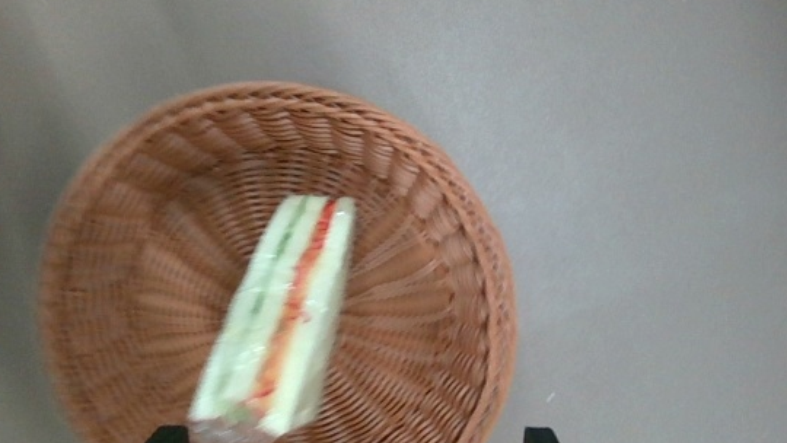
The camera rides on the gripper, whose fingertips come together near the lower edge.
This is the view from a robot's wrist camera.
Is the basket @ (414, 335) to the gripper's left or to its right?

right

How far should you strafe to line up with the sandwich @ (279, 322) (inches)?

2.1 left

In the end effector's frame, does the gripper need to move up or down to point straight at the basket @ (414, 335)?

down

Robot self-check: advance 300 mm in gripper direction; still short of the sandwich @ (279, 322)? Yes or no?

No.

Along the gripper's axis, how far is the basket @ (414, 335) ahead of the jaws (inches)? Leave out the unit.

8.5

